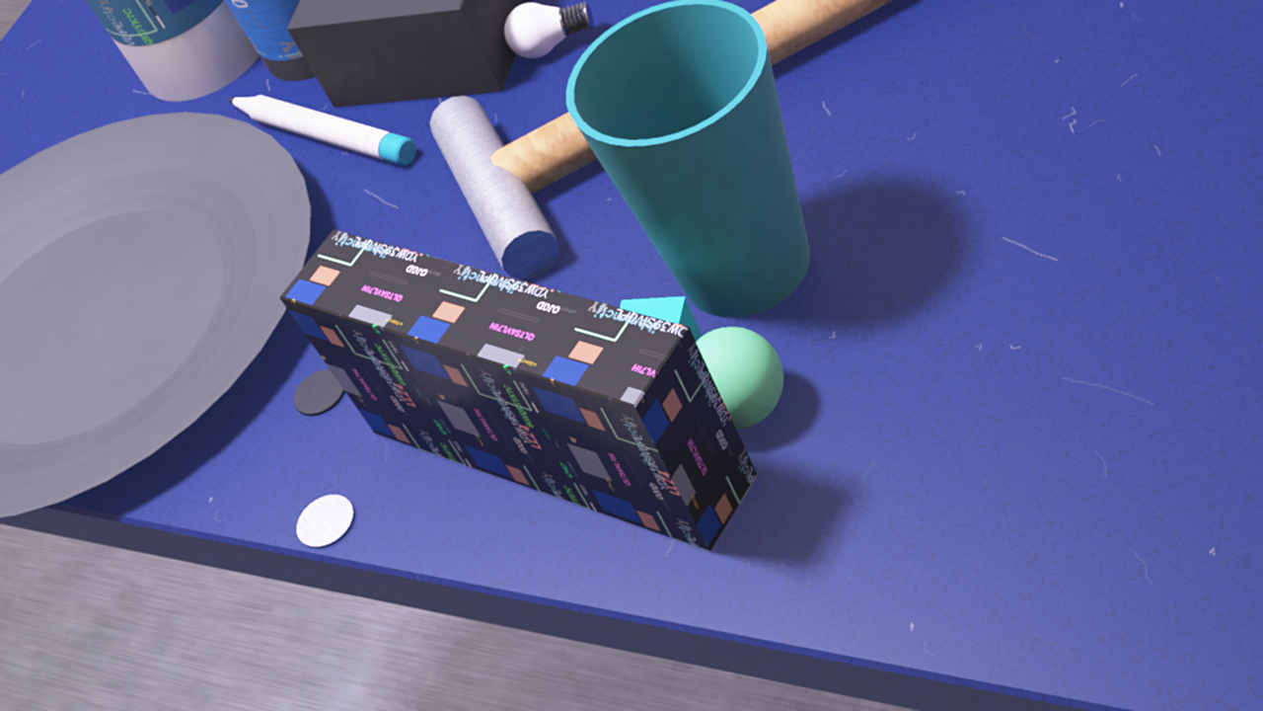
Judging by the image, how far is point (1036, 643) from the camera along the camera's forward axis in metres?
0.627

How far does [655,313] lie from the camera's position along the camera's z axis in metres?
0.744

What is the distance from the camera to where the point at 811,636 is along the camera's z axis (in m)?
0.657

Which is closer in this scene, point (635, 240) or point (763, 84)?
point (763, 84)

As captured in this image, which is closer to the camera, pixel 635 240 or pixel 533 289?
pixel 533 289

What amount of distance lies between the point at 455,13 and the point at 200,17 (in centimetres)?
16.6

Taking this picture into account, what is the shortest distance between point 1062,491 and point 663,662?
2.942 feet

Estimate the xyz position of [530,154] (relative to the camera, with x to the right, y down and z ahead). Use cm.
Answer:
(-4.6, -9.1, 83.7)

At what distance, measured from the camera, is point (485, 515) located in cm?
74.1

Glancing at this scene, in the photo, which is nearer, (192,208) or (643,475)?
(643,475)

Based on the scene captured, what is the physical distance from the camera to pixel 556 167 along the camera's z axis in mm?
839

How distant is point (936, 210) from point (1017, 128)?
0.175 feet

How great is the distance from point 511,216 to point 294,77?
22.0cm

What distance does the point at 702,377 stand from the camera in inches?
25.97

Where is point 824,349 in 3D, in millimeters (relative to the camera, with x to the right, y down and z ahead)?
(77, -3, 740)

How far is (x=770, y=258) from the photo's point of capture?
741 mm

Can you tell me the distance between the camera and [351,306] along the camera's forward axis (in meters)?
0.706

